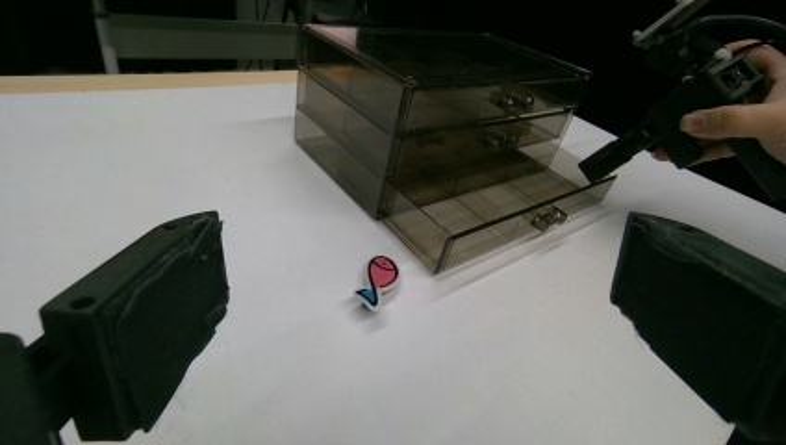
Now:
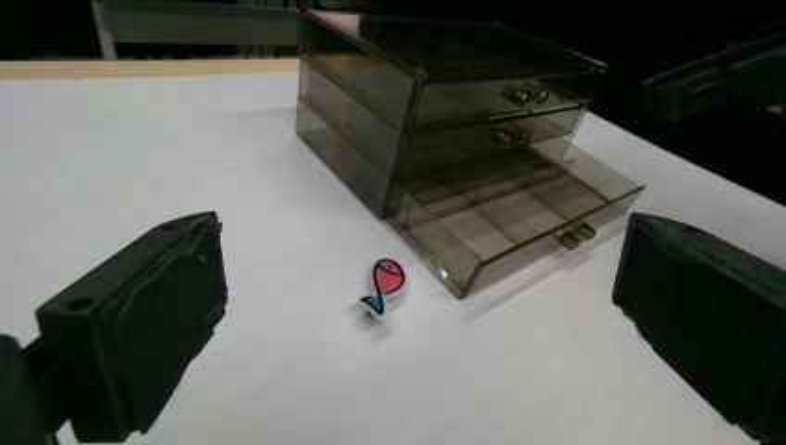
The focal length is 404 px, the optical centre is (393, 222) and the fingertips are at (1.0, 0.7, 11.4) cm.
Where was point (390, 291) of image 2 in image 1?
[383, 285]
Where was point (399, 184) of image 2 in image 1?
[392, 185]
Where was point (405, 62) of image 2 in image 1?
[396, 70]
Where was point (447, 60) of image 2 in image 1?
[438, 69]
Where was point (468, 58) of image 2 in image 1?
[457, 67]
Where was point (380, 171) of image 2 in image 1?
[375, 174]
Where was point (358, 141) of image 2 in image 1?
[354, 147]
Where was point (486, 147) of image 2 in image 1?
[476, 150]
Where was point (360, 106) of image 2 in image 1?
[355, 114]
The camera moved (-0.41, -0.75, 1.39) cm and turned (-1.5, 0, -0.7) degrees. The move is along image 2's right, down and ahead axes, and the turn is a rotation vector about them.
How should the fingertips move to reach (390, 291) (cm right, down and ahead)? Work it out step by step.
Same point in image 1: (383, 285)
Lens distortion: small
Corrected for the turn = (383, 285) rotated by (1.5, 0, 0.7) degrees = (382, 274)
Parallax in y = 274 - 291 = -17 px
Pixels from centre = 274 - 222 = 52 px
Depth = (focal length × move down - pixels from centre × move ahead) / parallax = (404 × (-0.75) - 52 × 1.39) / (-17) = (-303 - 72.28) / (-17) = -375.28 / (-17) = 22.1 cm
Right of the camera = (x - centre x) × depth / focal length = (390 - 393) × 22.1 / 404 = -0.2 cm
Down from the camera = (y - centre y) × depth / focal length = (291 - 222) × 22.1 / 404 = 3.8 cm
Offset = (right, down, depth) - fingertips = (-0.2, 3.8, 22.1) - (1.0, 0.7, 11.4) = (-1.2, 3.1, 10.7) cm
Would the fingertips close on that exact spot? no
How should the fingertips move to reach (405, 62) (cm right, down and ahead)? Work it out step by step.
Same point in image 1: (396, 70)
Lens distortion: small
Corrected for the turn = (396, 70) rotated by (1.5, 0, 0.7) degrees = (398, 58)
Parallax in x = 398 - 405 = -7 px, too small to triangulate
Depth ≈ 23.9 cm
Right of the camera = (x - centre x) × depth / focal length = (405 - 393) × 23.9 / 404 = 0.7 cm
Down from the camera = (y - centre y) × depth / focal length = (62 - 222) × 23.9 / 404 = -9.5 cm
Offset = (right, down, depth) - fingertips = (0.7, -9.5, 23.9) - (1.0, 0.7, 11.4) = (-0.3, -10.2, 12.5) cm
Would the fingertips close on that exact spot? no
